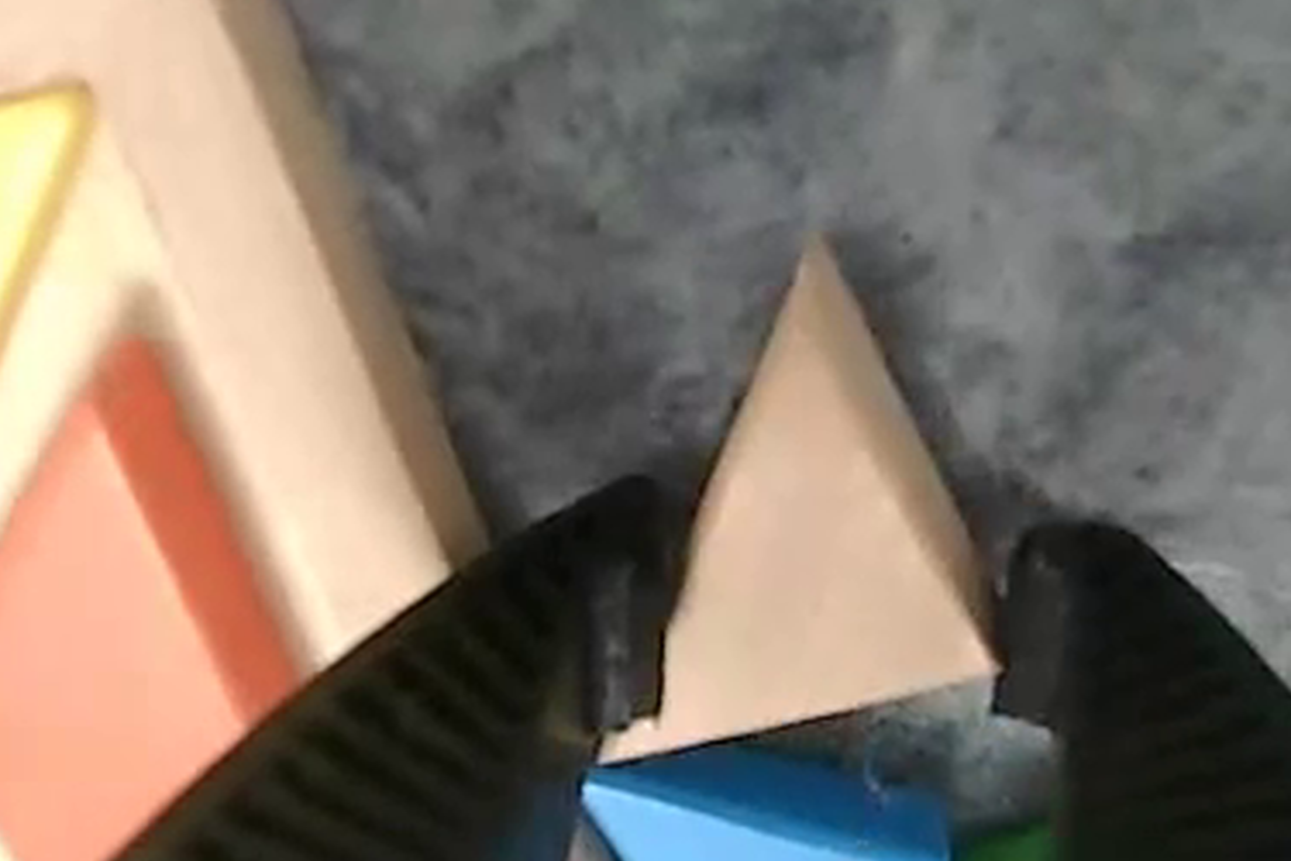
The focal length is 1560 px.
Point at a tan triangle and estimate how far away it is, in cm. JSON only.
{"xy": [834, 597], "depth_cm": 12.2}
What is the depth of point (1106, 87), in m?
0.11
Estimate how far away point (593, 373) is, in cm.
12.0
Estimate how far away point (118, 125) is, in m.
0.10
